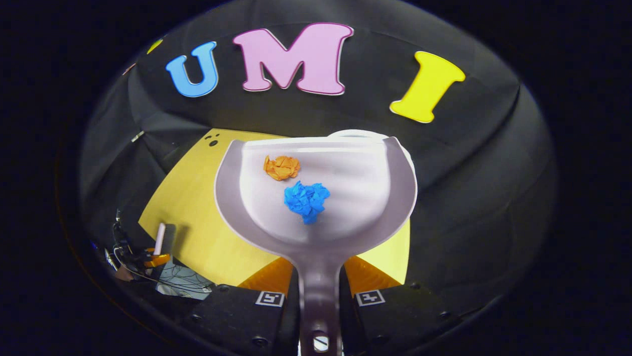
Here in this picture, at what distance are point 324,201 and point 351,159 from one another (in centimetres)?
6.3

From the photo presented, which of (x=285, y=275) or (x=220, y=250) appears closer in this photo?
(x=285, y=275)

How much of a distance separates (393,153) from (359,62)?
20.8 centimetres

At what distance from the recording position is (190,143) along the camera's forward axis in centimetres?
48.9

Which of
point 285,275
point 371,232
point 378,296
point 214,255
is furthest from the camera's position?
point 214,255

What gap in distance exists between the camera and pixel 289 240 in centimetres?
14.5

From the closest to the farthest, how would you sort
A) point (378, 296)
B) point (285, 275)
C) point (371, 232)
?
point (378, 296), point (285, 275), point (371, 232)

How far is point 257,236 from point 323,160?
116 millimetres

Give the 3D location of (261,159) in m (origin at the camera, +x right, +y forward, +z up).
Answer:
(-0.067, 0.188, 0.026)

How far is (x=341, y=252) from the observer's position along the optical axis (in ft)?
0.392

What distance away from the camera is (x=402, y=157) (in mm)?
152

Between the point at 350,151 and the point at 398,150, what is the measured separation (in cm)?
5.7

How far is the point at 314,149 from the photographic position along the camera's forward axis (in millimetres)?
188

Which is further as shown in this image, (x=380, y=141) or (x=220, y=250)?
(x=220, y=250)

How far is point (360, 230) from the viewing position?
0.145 meters

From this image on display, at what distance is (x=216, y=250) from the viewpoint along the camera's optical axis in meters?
0.321

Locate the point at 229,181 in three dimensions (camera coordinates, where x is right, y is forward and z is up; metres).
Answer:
(-0.096, 0.160, -0.004)

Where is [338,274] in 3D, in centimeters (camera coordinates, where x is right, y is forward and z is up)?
(1.5, 9.2, -7.6)

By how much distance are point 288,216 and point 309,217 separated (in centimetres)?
2.2

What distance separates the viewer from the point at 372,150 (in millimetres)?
180

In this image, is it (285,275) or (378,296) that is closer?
(378,296)

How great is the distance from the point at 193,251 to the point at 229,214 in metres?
0.367

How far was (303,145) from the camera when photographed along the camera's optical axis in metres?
0.187
